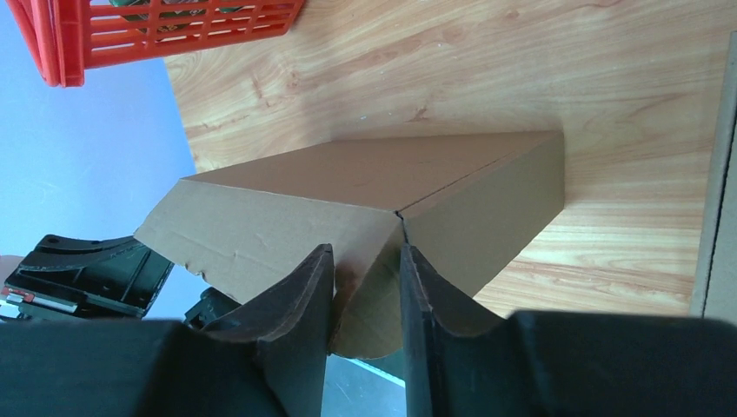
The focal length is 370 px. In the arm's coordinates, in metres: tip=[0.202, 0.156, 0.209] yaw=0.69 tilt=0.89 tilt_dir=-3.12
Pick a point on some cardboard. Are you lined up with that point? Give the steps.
Cardboard: at (456, 193)
Where the gripper would land if lowered straight down: (349, 251)
Gap right in the image ~ 0.016 m
Gap up in the image ~ 0.016 m
Image right, in the arm's axes = (cos(yaw), sin(yaw)) = (cos(0.69), sin(0.69)) = (0.771, 0.637)
Image up, in the arm's axes = (-sin(yaw), cos(yaw)) = (-0.637, 0.771)
Move = gap right * image right + gap up * image up = 0.016 * (0.771, 0.637) + 0.016 * (-0.637, 0.771) = (0.002, 0.023) m
New position = tip + move = (0.202, 0.156) + (0.002, 0.023) = (0.204, 0.179) m
Length of the move = sqrt(0.002**2 + 0.023**2) = 0.023 m
Lined up (within 0.02 m)? 0.023 >= 0.02, so no
